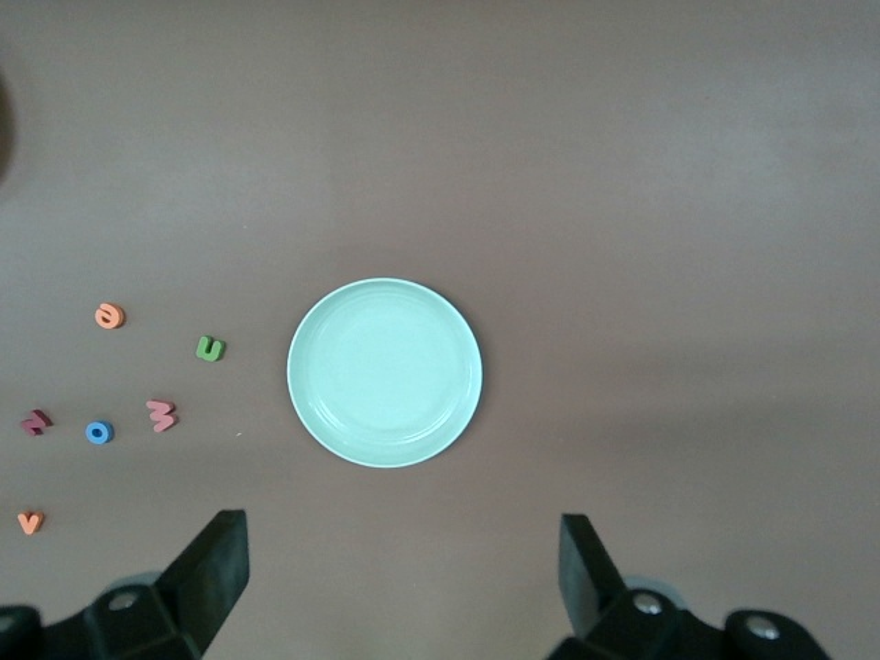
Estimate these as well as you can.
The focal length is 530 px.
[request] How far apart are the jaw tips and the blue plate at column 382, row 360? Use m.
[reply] 0.402 m.
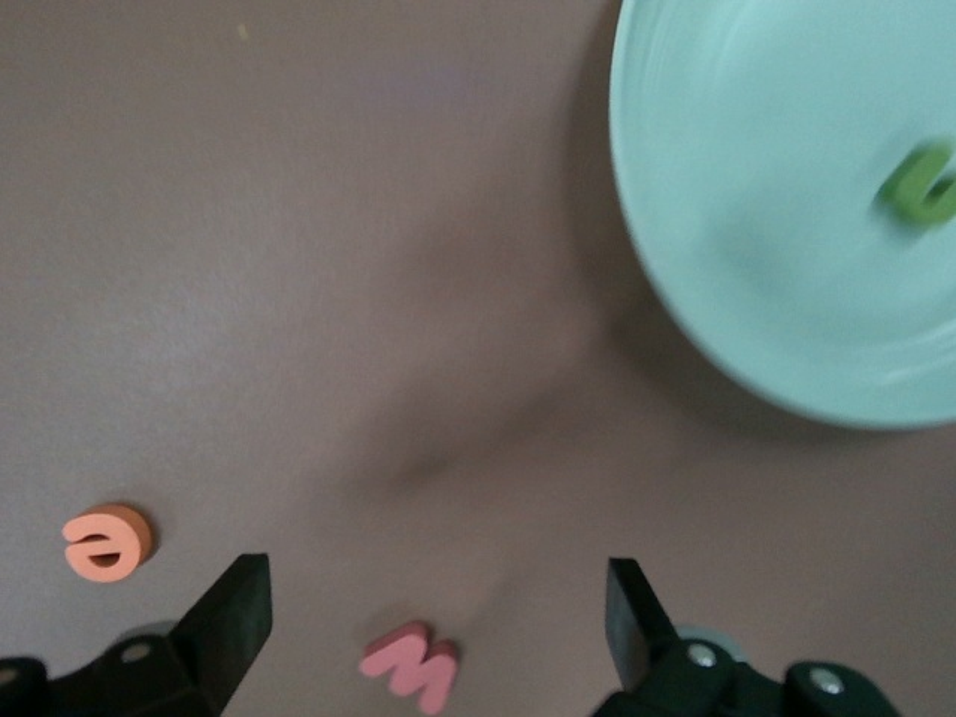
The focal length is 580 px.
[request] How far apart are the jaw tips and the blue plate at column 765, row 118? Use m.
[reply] 0.174 m.
